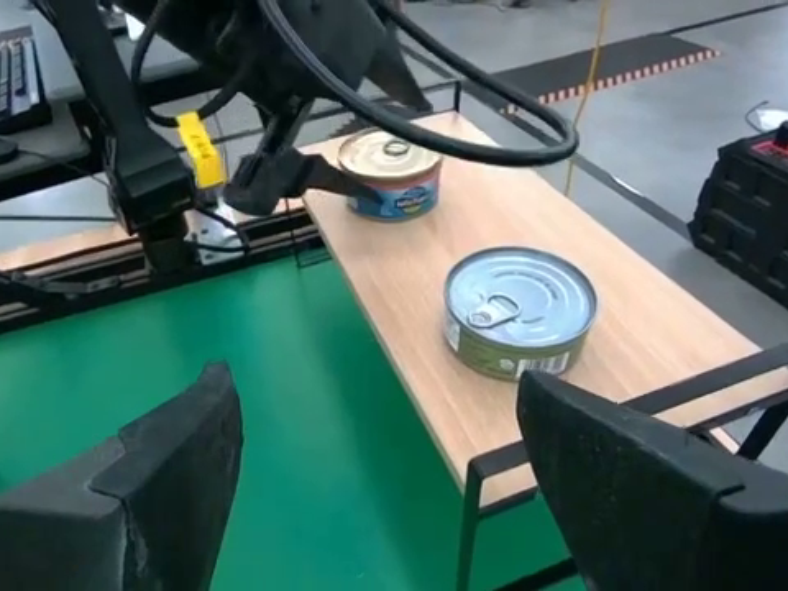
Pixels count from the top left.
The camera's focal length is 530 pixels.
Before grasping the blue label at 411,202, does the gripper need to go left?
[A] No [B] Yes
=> A
